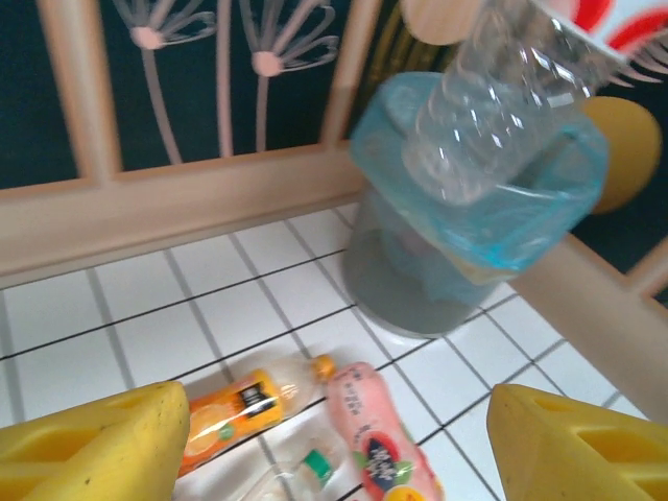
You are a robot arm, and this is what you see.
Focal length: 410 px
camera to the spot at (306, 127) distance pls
Approximately 64.3 cm.
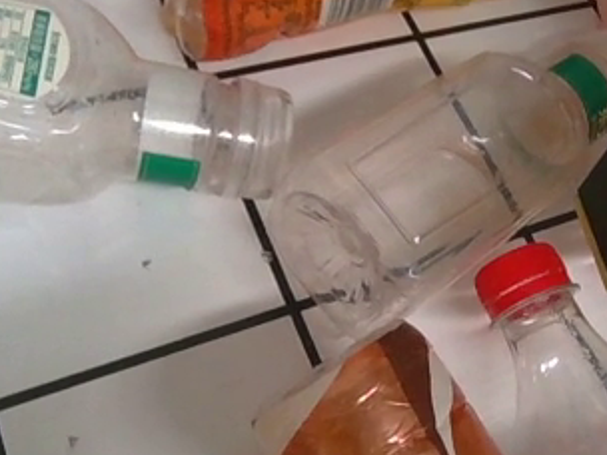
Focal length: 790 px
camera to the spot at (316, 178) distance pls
Approximately 24.1 cm.
